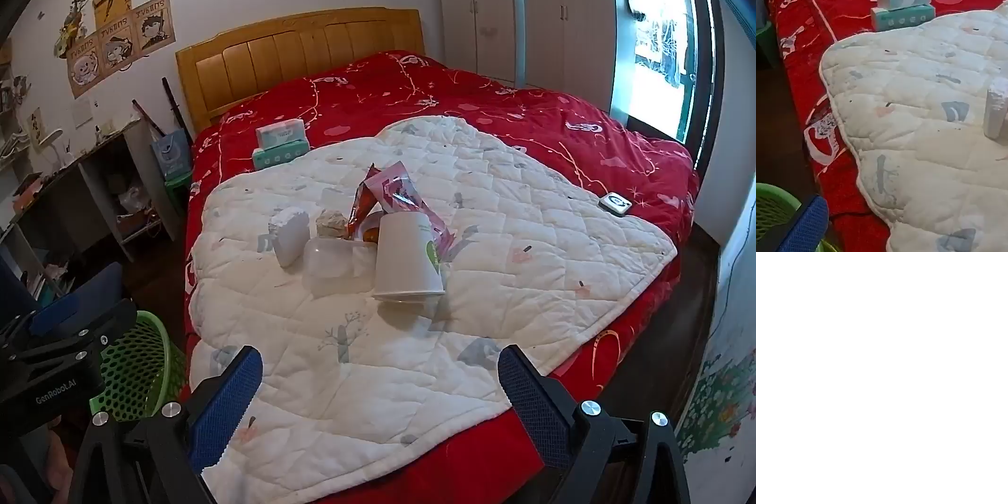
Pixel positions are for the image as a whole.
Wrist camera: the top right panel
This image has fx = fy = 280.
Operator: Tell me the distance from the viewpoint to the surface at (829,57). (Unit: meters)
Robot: approx. 0.610 m
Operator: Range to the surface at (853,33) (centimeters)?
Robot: approx. 67.8 cm
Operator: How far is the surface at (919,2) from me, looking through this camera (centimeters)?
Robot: approx. 66.1 cm
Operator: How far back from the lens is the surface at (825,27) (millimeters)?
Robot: approx. 759 mm
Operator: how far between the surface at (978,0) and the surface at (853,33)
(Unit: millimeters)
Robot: approx. 420 mm
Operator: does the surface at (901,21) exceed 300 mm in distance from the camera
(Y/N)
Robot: Y
